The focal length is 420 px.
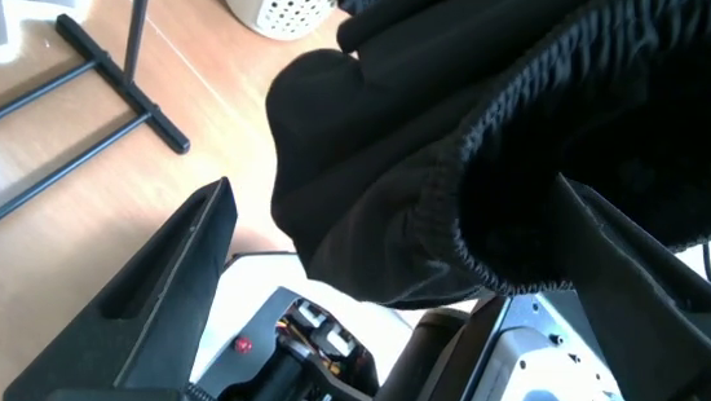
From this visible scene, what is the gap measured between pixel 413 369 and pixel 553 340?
0.127 m

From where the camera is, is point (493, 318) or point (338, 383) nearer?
point (493, 318)

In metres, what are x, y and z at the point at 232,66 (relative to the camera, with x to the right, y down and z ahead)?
(-0.344, -0.373, 1.180)

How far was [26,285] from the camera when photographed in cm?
82.3

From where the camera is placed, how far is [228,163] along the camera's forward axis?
1.094 meters

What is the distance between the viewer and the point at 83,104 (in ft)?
3.150

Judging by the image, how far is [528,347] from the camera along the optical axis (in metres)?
0.326

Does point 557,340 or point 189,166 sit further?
point 189,166

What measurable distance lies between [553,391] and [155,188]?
0.933 meters

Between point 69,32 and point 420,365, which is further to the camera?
point 69,32

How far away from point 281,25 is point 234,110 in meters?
0.286

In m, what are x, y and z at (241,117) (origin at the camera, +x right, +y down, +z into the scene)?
(-0.311, -0.226, 1.148)

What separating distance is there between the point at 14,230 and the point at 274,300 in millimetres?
536

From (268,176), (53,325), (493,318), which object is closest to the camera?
(493,318)

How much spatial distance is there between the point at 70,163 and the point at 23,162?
81mm

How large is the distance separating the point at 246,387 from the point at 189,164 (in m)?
0.548

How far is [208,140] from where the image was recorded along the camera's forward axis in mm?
1086

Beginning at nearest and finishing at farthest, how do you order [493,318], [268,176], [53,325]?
[493,318] < [53,325] < [268,176]

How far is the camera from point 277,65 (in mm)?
1254

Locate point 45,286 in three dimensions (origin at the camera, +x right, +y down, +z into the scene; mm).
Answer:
(-620, 172, 837)

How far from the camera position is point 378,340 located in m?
0.924

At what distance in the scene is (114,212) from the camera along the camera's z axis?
0.934 meters

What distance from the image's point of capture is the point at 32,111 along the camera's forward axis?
908 mm
